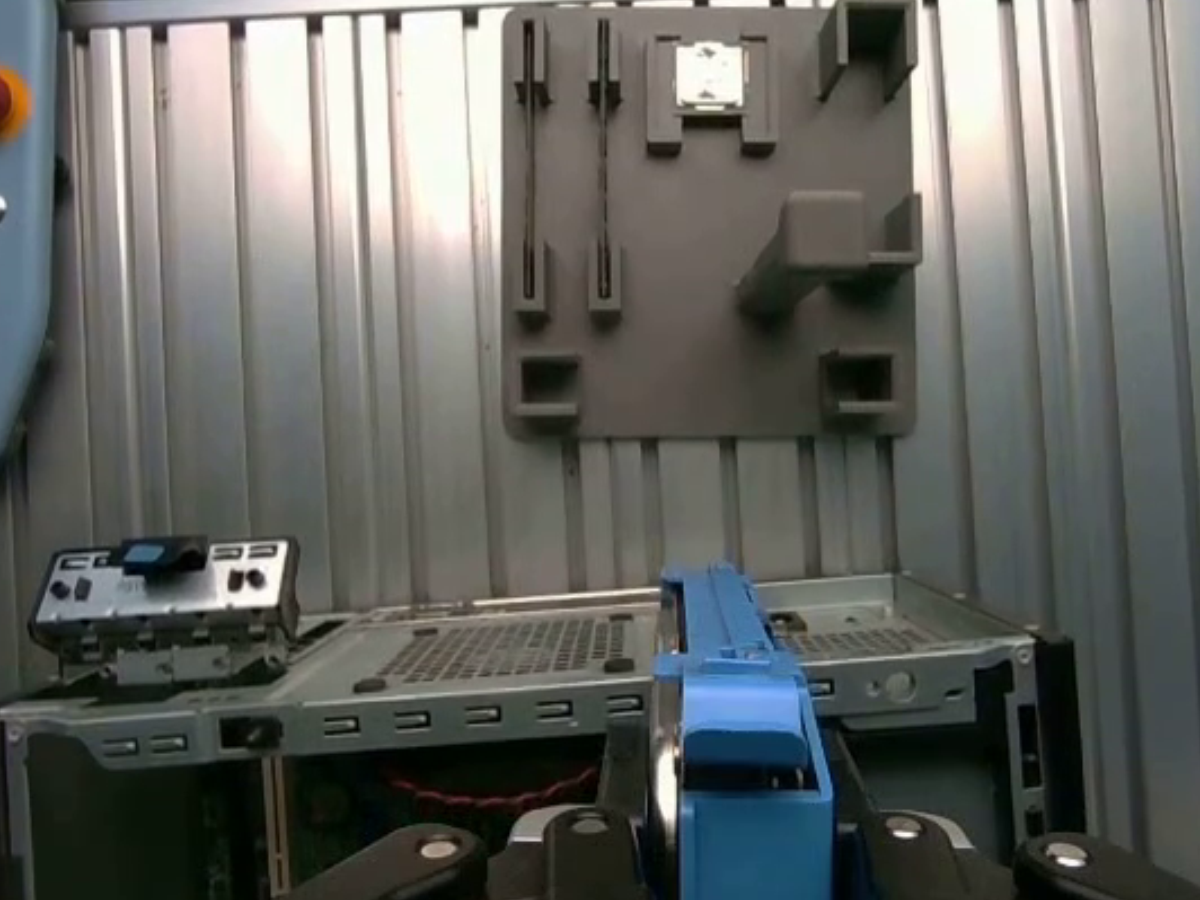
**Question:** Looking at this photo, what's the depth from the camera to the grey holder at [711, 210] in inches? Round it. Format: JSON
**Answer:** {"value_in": 18}

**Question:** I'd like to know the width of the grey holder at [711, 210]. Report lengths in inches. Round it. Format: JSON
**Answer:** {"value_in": 8}

